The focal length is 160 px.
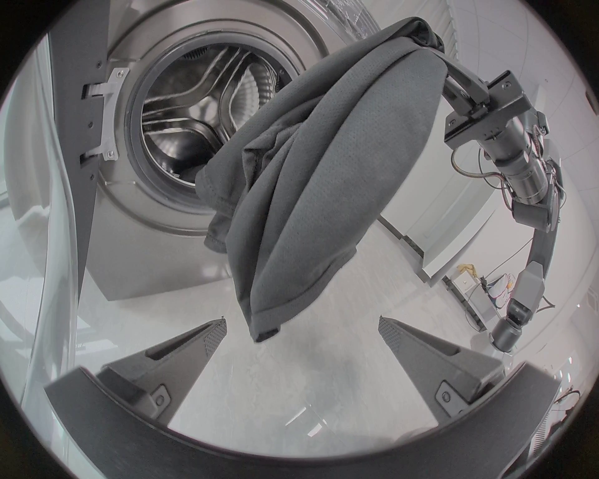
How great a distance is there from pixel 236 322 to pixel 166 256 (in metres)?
0.283

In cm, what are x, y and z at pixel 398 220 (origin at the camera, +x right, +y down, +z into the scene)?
(149.2, -28.3, 218.9)

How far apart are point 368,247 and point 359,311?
78.3 centimetres

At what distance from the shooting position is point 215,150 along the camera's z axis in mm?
475

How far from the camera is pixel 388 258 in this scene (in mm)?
1434

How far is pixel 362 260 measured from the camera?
3.713 feet

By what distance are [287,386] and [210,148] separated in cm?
78.2

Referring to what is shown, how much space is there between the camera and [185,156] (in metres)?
0.427

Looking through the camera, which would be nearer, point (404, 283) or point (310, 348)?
point (310, 348)

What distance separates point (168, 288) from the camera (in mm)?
383

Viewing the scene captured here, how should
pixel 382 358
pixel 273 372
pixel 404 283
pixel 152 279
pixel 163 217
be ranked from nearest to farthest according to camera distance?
pixel 163 217 < pixel 152 279 < pixel 273 372 < pixel 382 358 < pixel 404 283

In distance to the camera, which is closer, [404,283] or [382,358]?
[382,358]

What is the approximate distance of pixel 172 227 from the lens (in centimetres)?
27.8

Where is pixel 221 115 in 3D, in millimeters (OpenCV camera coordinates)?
(-237, -378, 389)

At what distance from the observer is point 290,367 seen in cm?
41.0

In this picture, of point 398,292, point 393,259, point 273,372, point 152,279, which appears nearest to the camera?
point 152,279

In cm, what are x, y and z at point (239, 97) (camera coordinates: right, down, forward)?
(-19.0, -44.8, 39.0)

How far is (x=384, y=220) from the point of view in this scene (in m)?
2.293

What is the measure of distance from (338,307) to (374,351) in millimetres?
265

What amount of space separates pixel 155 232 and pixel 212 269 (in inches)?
8.59

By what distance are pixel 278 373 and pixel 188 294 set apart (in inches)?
14.12

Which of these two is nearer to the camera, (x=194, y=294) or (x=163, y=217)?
(x=163, y=217)

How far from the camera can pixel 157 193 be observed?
21.8cm
